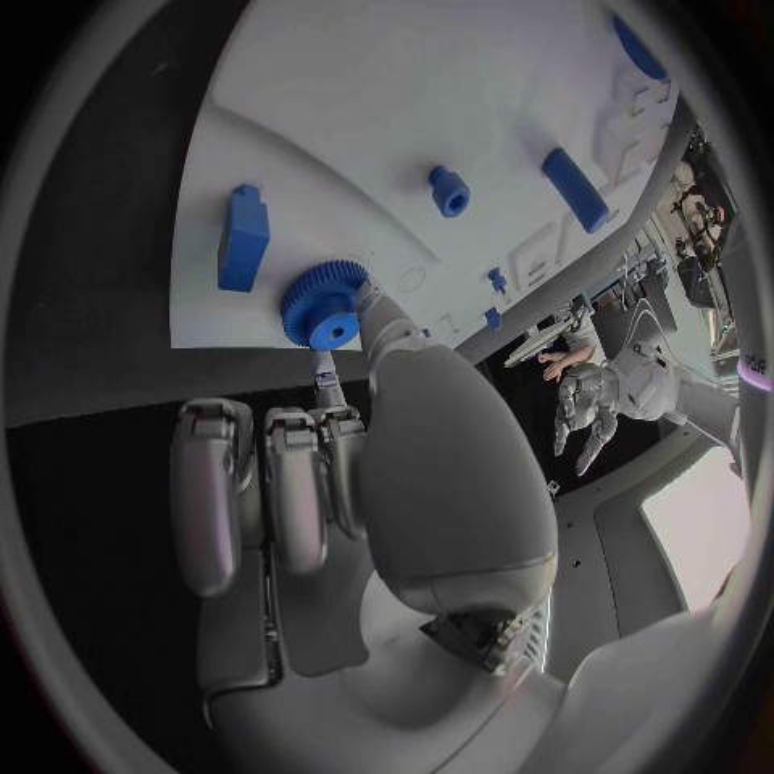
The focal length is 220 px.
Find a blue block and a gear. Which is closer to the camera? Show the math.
Blue block: at (242, 237), depth: about 5.2 cm
Gear: at (321, 302), depth: about 11.7 cm
Depths: 5.2 < 11.7
Answer: blue block
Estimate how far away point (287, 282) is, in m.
0.11
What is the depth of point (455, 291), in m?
0.20
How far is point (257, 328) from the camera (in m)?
0.13
